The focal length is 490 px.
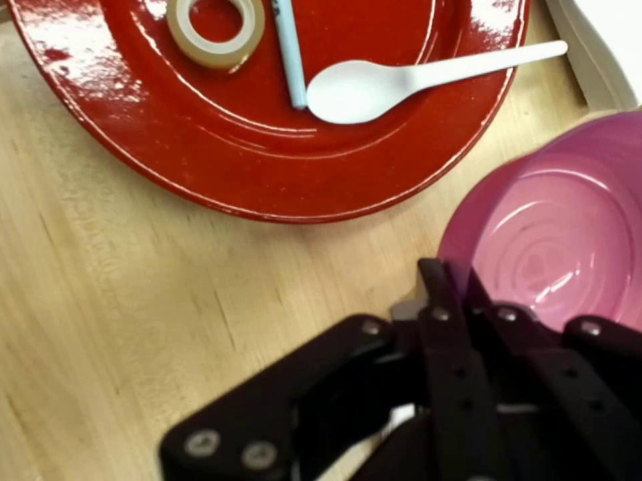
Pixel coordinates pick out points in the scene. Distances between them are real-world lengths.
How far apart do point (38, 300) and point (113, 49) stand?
12.3cm

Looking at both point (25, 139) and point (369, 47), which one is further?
point (369, 47)

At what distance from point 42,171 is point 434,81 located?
20.0 cm

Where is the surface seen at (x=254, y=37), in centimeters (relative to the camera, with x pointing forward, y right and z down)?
(24.7, -3.3, -10.1)

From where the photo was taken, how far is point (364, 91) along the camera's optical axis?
263 millimetres

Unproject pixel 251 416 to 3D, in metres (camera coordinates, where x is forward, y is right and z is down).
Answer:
(0.091, -0.013, 0.032)

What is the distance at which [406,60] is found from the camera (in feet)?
0.900

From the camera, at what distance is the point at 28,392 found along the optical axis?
24.6 centimetres

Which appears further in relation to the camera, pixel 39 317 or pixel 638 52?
pixel 638 52

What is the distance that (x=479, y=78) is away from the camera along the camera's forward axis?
269mm

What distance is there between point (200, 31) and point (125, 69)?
4.2 cm

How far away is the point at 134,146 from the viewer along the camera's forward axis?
22.5 centimetres

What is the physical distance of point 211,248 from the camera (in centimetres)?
25.9

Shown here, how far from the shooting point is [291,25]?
25.1 centimetres

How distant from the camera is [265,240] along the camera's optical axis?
265 mm

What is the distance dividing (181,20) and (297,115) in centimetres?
7.0

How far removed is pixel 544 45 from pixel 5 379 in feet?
1.090

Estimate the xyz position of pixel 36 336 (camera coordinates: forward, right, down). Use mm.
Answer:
(245, -135, 46)

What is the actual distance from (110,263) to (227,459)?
0.190m

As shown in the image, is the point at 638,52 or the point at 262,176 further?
the point at 638,52

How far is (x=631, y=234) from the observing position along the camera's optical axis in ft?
0.606
